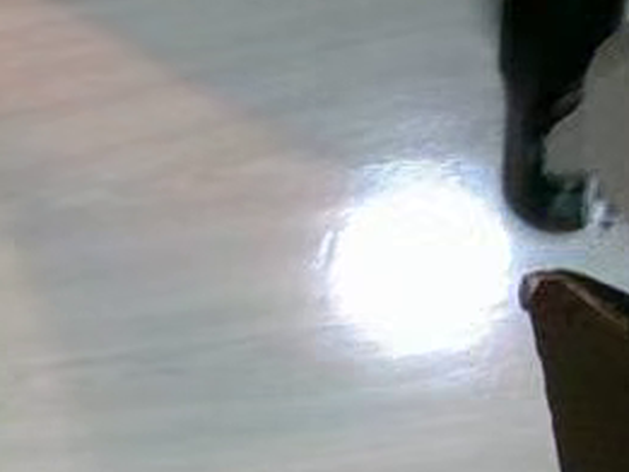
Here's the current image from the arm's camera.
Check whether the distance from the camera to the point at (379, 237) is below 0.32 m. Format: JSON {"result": false}
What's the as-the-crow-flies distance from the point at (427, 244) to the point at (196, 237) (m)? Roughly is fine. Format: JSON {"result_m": 0.15}
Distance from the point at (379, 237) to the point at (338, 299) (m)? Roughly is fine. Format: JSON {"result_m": 0.05}
